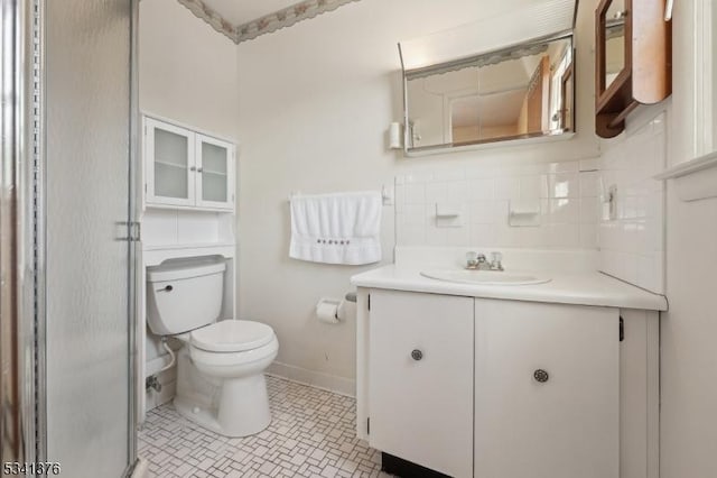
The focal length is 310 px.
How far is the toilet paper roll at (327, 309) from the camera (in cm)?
173.4
